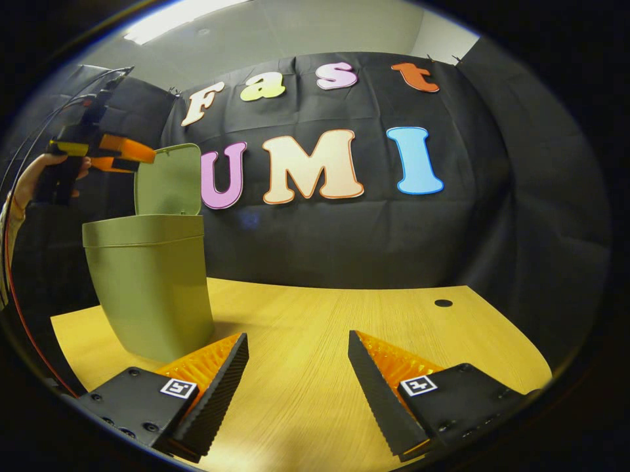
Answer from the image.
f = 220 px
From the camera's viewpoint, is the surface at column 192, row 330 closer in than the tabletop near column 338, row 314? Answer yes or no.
yes
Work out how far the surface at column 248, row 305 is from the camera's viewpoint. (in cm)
54.8 cm
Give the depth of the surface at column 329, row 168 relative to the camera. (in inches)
27.7 in
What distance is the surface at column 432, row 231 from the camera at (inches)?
24.4 in
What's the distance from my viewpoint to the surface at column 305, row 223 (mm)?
735 mm
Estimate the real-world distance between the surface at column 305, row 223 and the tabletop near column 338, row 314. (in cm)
37.9 cm
